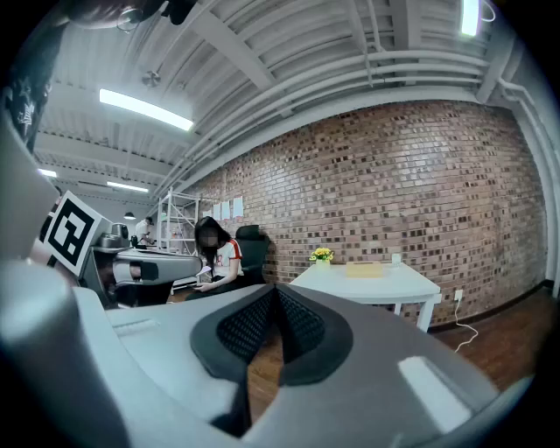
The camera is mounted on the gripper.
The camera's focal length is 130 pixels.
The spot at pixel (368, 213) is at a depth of 100 centimetres.
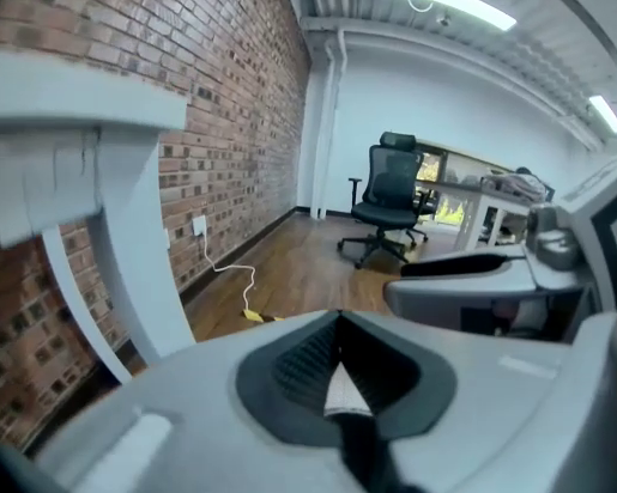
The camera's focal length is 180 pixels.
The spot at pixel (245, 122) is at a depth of 101 centimetres.
